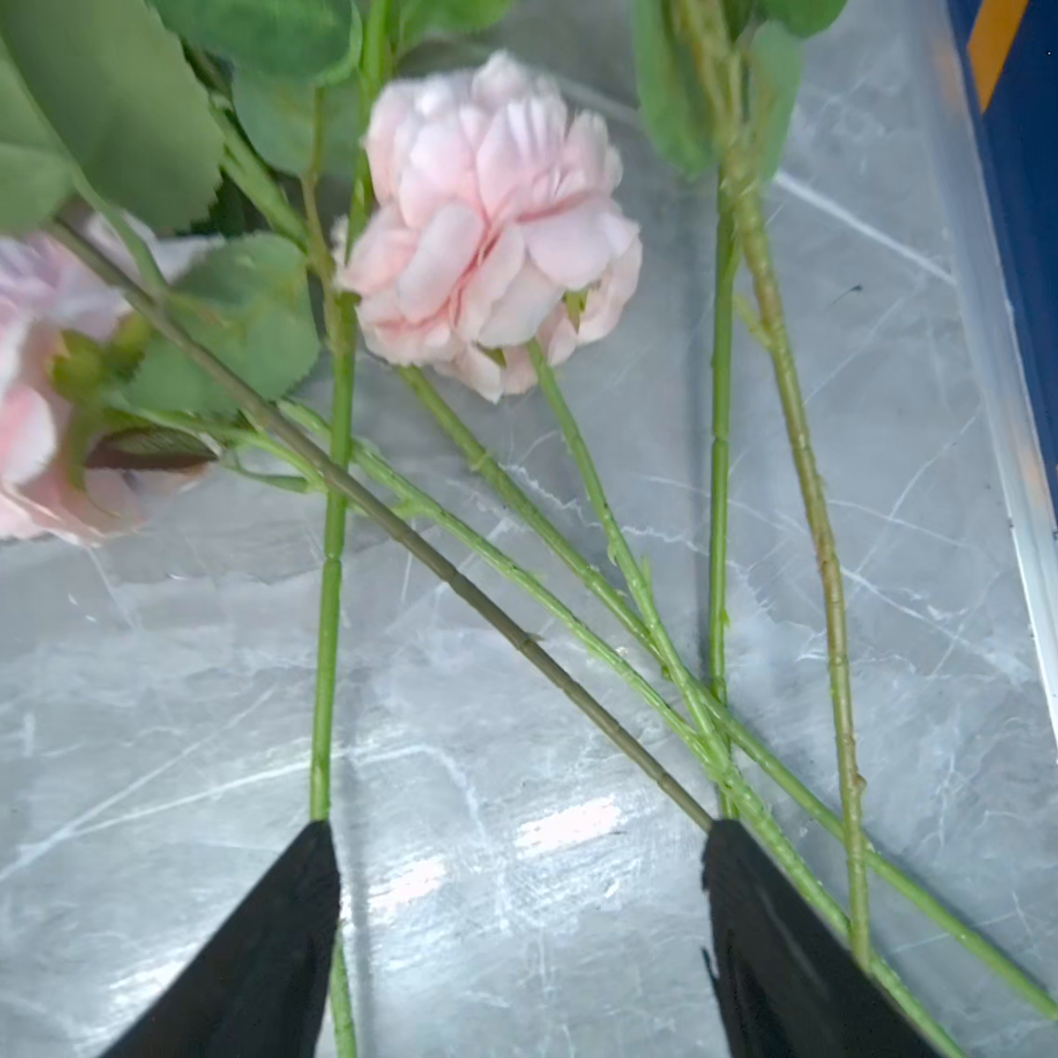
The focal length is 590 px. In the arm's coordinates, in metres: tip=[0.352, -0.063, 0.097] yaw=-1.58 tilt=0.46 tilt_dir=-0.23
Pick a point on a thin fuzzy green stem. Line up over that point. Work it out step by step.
Thin fuzzy green stem: at (717, 361)
Going straight down, the gripper lands at: (487, 685)
Gap right in the image ≈ 0.069 m
Gap up in the image ≈ 0.091 m
Image right, in the arm's axes = (cos(yaw), sin(yaw)) = (cos(-1.58), sin(-1.58)) = (-0.009, -1.000)
Image up, in the arm's axes = (-sin(yaw), cos(yaw)) = (1.000, -0.009)
Move = gap right × image right + gap up × image up = 0.069 × (-0.009, -1.000) + 0.091 × (1.000, -0.009) = (0.090, -0.070) m
Target = tip + move = (0.352, -0.063) + (0.090, -0.070) = (0.442, -0.133) m
Distance to move = √(0.090² + (-0.070)²) = 0.114 m
Lined up to begin with (within 0.02 m)? 0.114 ≥ 0.02, so no
